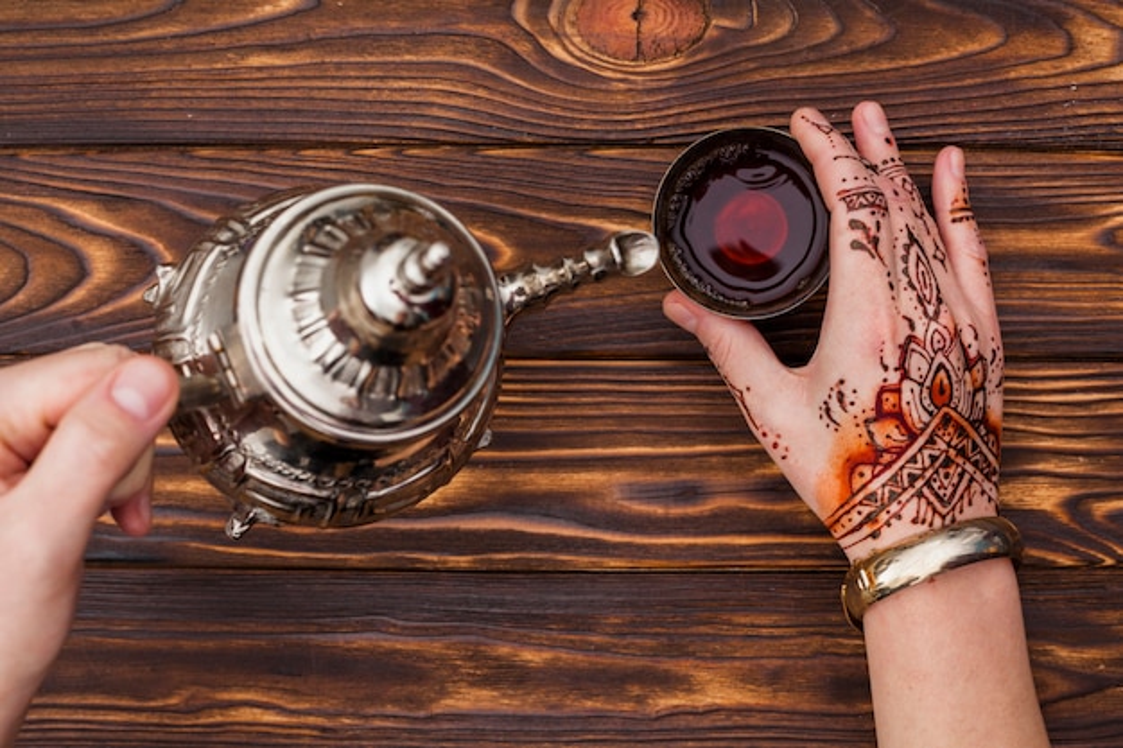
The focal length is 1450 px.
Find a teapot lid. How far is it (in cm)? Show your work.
Pixel: (368, 314)
Opposite edges: (257, 246), (483, 382)
Span in pixels = sqrt((483 - 257)^2 + (382 - 246)^2) = 264 px
Real span: about 8.6 cm
Depth = focal length * real span / span in pixels = 1450 * 8.6 / 264 = 47.2 cm
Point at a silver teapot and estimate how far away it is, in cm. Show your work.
Pixel: (347, 350)
Opposite edges: (171, 422), (652, 235)
Span in pixels = sqrt((652 - 171)^2 + (422 - 235)^2) = 516 px
Real span: about 17.2 cm
Depth = focal length * real span / span in pixels = 1450 * 17.2 / 516 = 48.3 cm
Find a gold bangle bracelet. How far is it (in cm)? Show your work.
Pixel: (926, 560)
Opposite edges: (842, 594), (1016, 528)
Span in pixels = sqrt((1016 - 842)^2 + (594 - 528)^2) = 186 px
Real span: about 7.7 cm
Depth = focal length * real span / span in pixels = 1450 * 7.7 / 186 = 60.0 cm
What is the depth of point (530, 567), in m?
0.639
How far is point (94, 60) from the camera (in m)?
0.635
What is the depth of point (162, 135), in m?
0.637
